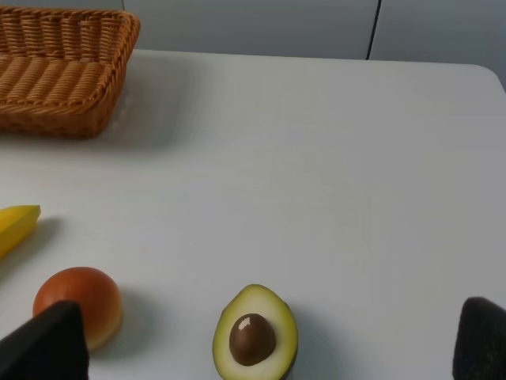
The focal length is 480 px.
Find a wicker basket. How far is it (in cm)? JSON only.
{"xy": [64, 57], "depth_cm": 61.7}
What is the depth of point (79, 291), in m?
0.35
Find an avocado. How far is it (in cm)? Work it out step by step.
Pixel: (255, 342)
Edges: (215, 332), (297, 332)
Apparent size = 297 - 215 = 82 px
Physical size ~ 6.2 cm
Distance = focal length * physical size / apparent size = 480 * 6.2 / 82 = 36.3 cm
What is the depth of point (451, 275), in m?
0.43
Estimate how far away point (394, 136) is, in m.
0.55
